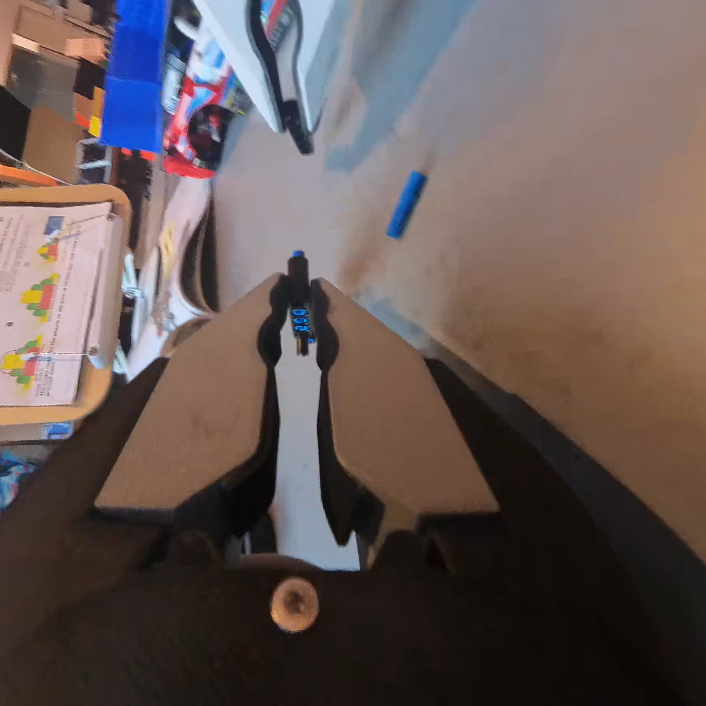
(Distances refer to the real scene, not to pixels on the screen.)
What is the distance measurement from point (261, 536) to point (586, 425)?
0.162 m

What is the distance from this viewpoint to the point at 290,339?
0.214 meters

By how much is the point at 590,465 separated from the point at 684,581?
0.89 inches

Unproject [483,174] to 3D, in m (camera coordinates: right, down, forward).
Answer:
(0.038, -0.054, 0.125)

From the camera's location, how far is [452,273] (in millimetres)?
132

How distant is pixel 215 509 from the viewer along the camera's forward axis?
6.7 centimetres

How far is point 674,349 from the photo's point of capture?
3.46 inches

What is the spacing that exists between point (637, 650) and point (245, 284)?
10.19 inches

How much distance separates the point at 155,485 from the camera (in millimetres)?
66

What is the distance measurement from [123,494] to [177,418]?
0.017 meters

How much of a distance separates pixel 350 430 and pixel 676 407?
0.203 ft

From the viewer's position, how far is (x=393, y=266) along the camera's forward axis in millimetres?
154

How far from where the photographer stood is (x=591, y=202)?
0.101 metres

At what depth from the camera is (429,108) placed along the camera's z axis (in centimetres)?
14.4

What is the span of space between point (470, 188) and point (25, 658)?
5.49 inches

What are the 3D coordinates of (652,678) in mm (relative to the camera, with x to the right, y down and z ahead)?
(34, 37, 56)

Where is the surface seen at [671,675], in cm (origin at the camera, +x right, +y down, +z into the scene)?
(5.6, 5.7, 8.7)

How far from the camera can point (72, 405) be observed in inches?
17.66
